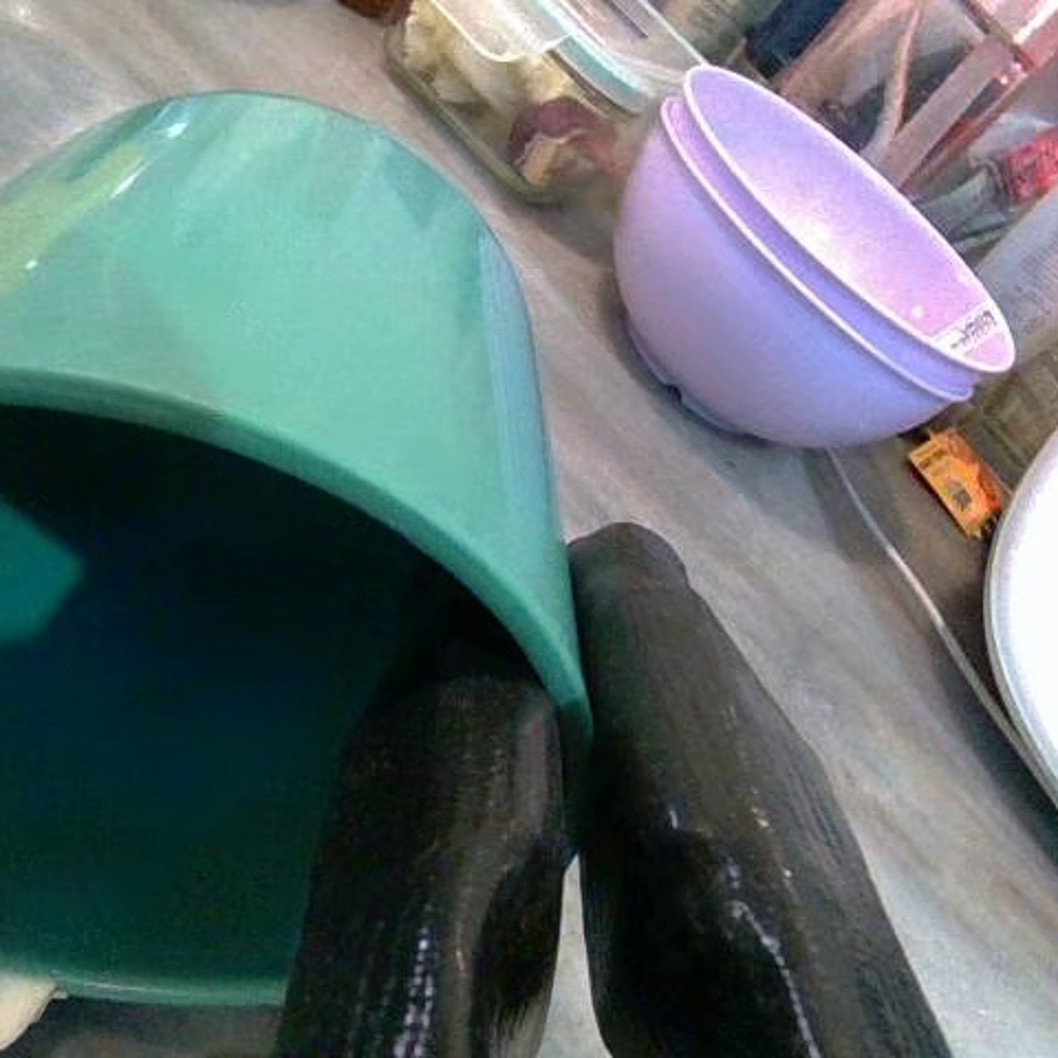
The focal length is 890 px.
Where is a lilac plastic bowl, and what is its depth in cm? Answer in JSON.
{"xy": [724, 325], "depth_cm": 26.7}
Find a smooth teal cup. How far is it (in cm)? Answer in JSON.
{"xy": [14, 574], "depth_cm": 11.7}
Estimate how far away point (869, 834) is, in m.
0.219
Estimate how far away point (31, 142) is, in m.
0.193
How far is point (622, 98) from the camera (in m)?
0.300
